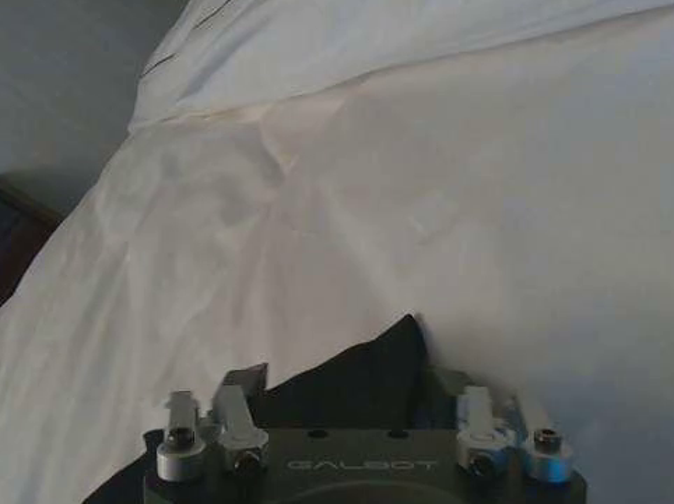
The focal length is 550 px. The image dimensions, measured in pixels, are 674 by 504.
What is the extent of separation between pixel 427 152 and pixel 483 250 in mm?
84

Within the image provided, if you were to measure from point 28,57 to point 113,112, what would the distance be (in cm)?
49.4

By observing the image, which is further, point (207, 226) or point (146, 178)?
point (146, 178)

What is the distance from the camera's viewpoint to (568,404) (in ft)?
0.560

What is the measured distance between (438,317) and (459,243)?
3.5cm

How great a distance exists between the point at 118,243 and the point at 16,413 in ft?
0.744

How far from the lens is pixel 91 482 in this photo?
1.262ft

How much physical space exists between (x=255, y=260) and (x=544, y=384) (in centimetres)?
22.0

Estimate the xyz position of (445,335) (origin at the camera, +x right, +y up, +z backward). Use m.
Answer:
(0.043, -0.033, -0.218)

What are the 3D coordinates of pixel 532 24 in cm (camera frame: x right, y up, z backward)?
(9.5, 11.1, -26.9)

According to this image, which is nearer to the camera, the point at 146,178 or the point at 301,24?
the point at 301,24

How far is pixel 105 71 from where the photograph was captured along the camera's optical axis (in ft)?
9.900

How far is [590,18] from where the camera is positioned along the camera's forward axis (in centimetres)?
24.1

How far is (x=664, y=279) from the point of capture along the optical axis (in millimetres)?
169

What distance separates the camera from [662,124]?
0.639 feet

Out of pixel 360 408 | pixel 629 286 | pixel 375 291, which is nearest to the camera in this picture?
pixel 629 286

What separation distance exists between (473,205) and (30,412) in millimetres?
522

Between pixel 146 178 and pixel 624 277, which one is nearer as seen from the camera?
pixel 624 277

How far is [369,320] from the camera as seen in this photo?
252 mm

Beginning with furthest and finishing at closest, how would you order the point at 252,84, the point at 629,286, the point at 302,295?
1. the point at 252,84
2. the point at 302,295
3. the point at 629,286

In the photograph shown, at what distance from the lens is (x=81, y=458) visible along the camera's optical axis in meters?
0.420

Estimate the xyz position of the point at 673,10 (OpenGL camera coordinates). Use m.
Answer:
(0.129, 0.093, -0.214)

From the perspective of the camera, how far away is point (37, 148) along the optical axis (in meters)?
2.926
